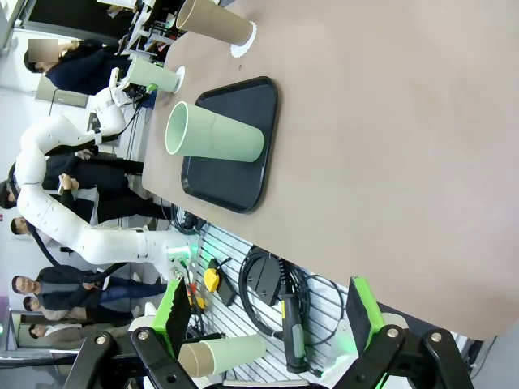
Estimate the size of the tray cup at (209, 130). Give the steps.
Physical span ≈ 17.2 cm
Edge pixels: (167, 126), (263, 137)
Apparent span = √((263 - 167)² + (137 - 126)²) = 97 px
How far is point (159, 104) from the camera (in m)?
1.02
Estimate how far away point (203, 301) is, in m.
0.94
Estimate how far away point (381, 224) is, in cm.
34.3
